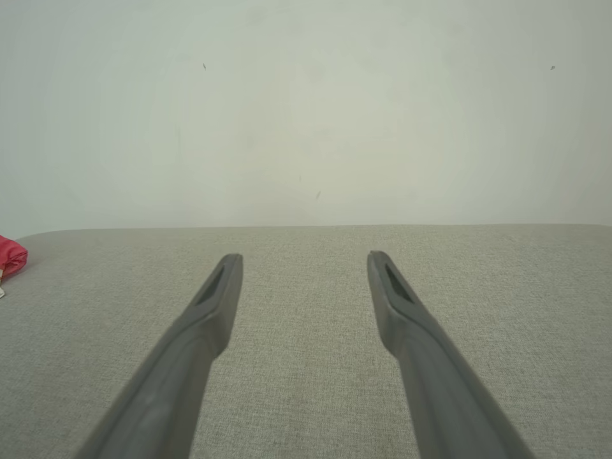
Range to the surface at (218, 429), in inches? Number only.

7.6

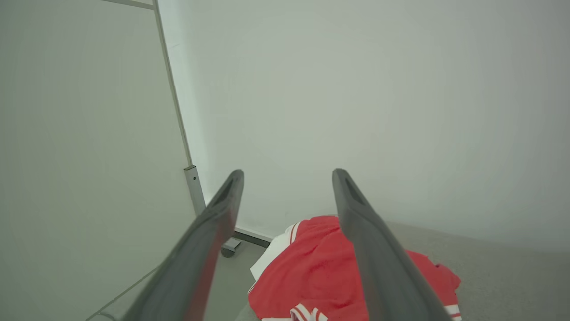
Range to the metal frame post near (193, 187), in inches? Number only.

33.0

